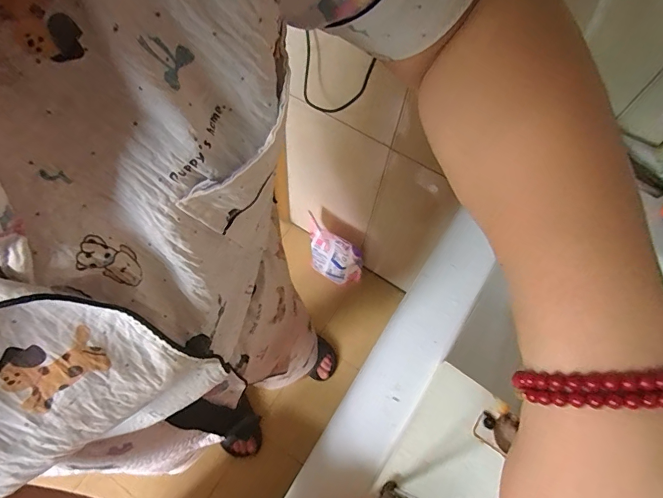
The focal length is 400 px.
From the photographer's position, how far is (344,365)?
3.889ft

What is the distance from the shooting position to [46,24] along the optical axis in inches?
5.44

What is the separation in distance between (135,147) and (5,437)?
14.1 cm

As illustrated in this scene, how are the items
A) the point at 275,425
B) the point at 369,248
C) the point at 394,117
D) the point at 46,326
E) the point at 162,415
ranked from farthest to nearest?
the point at 369,248 > the point at 275,425 > the point at 394,117 > the point at 162,415 > the point at 46,326

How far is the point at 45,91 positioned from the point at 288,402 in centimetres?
110.1

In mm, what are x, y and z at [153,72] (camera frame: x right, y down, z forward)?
(-65, -64, 145)

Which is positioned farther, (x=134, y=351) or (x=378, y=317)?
(x=378, y=317)

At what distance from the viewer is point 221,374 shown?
10.15 inches

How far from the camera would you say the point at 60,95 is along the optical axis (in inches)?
5.91

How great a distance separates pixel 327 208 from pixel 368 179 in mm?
240

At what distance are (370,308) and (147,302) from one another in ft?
3.57

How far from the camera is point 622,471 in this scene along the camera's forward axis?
11.8 centimetres

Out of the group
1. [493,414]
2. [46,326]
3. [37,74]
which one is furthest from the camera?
[493,414]

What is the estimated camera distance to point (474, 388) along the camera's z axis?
0.36 m

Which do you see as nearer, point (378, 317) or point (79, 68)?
point (79, 68)

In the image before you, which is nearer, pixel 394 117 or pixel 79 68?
pixel 79 68

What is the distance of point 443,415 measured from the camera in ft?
1.14

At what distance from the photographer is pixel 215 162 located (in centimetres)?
17.6

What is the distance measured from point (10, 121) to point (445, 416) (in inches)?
14.03

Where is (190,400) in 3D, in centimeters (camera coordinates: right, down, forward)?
(-9.5, 10.2, 26.7)

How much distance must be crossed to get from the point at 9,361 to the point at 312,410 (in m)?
1.03

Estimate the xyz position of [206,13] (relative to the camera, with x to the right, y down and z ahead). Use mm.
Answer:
(-46, -86, 144)

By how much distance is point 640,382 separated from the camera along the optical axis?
121mm
